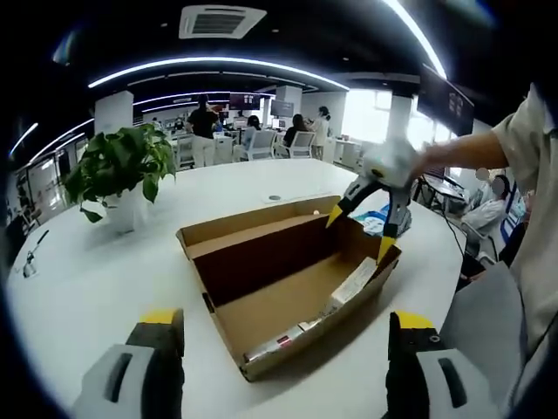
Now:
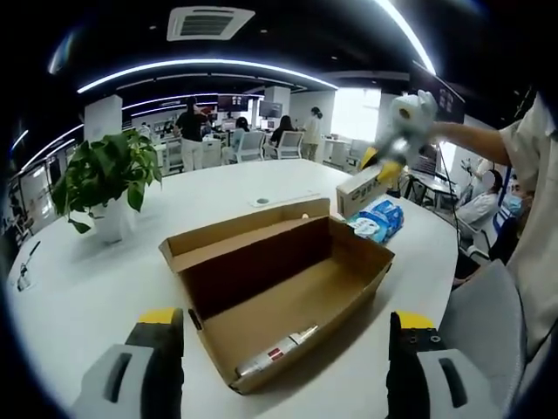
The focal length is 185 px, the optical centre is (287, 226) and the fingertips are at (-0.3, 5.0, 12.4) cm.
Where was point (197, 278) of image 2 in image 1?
[211, 267]
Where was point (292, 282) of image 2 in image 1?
[303, 274]
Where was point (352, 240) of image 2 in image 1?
[361, 237]
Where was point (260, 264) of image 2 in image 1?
[273, 255]
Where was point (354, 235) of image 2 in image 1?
[363, 232]
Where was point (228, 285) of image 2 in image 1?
[241, 274]
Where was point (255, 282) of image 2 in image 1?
[267, 273]
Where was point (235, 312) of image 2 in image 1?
[247, 301]
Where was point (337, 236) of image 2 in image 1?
[347, 232]
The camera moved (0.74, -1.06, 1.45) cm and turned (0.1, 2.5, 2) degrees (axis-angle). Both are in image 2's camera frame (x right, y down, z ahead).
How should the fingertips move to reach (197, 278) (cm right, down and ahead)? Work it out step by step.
Match in image 1: (211, 267)
Lens distortion: too large to triangulate
Depth ≈ 21.7 cm
Right of the camera ≈ -11.9 cm
Down from the camera ≈ 6.9 cm
Offset = (right, down, depth) - fingertips = (-11.9, 6.9, 21.7) - (-0.3, 5.0, 12.4) = (-11.6, 1.9, 9.3) cm
Between the fingers? no
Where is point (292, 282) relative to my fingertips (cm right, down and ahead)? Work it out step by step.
Match in image 1: (303, 274)
Lens distortion: small
With the camera's turn undone = (303, 274) rotated by (-0.1, -2.5, -2) degrees = (297, 274)
Shift in y = 274 - 282 = -8 px, too small to triangulate
Depth ≈ 31.5 cm
Right of the camera ≈ 0.9 cm
Down from the camera ≈ 9.8 cm
Offset = (right, down, depth) - fingertips = (0.9, 9.8, 31.5) - (-0.3, 5.0, 12.4) = (1.2, 4.8, 19.1) cm
Between the fingers? no
